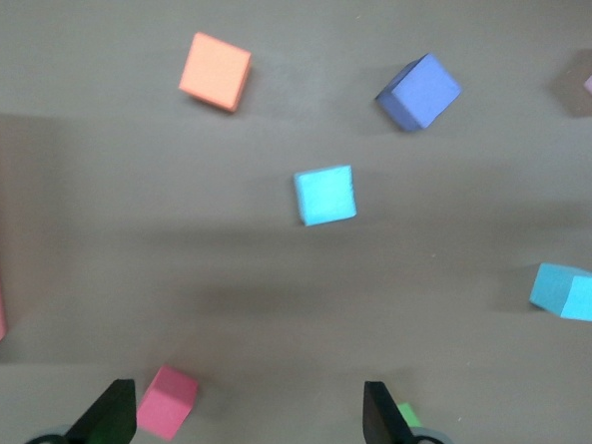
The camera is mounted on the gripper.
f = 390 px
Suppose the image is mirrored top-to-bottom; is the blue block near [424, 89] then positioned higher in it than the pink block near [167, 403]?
No.

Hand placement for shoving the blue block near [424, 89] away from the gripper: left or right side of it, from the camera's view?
Left.

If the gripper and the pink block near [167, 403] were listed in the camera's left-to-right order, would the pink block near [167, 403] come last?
No.

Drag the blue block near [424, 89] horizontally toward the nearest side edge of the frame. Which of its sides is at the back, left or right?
Left.

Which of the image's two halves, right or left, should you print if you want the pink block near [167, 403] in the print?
Left.

